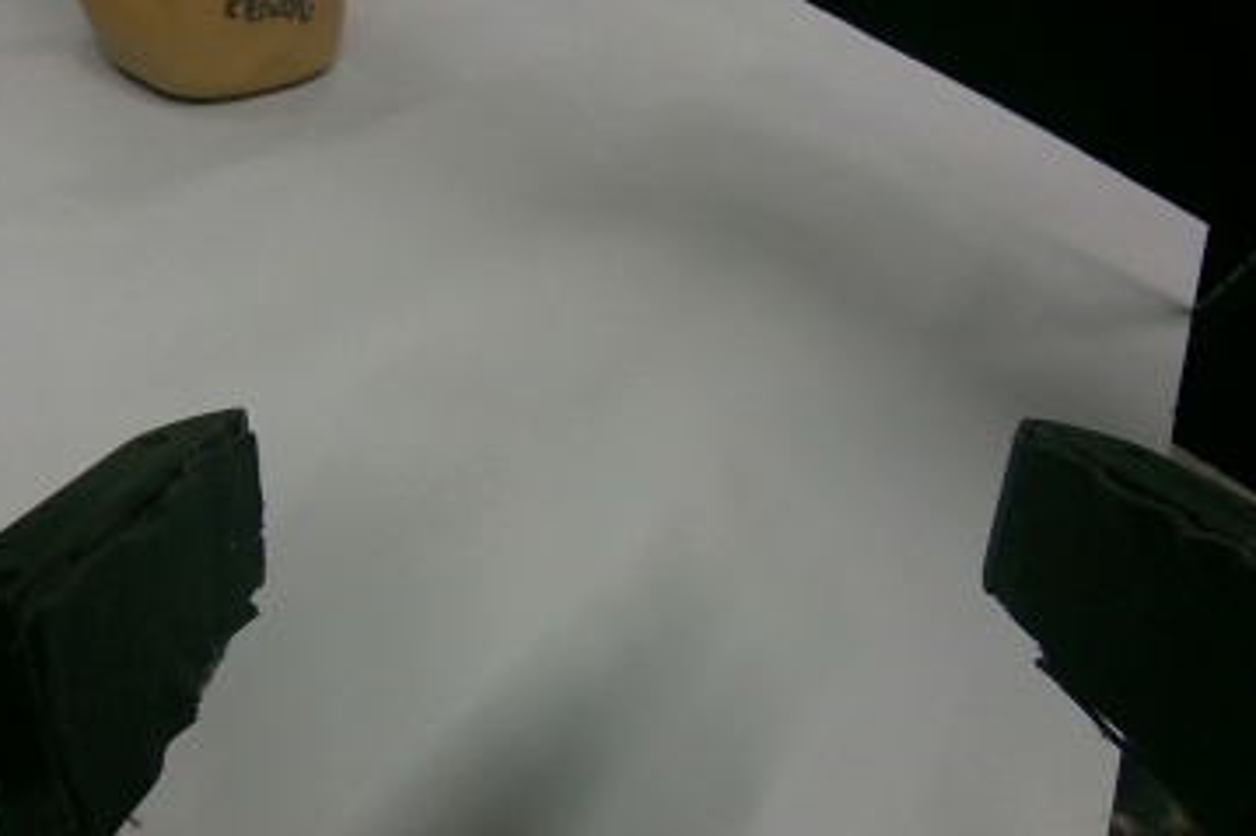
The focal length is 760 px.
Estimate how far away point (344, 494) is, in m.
0.169
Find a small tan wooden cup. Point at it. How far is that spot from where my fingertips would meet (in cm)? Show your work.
Where the fingertips would meet: pixel (621, 460), depth: about 11.2 cm
Small tan wooden cup: pixel (204, 47), depth: about 23.2 cm
Ahead = object depth - fingertip depth = 23.2 - 11.2 = 12.0 cm
Right of the fingertips: about -11.7 cm
Down from the fingertips: about -12.0 cm
Straight-line distance = sqrt(ahead^2 + right^2 + down^2) = sqrt(12.0^2 + (-11.7)^2 + (-12.0)^2) = 20.6 cm
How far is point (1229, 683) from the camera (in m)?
0.061
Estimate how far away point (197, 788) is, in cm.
12.5
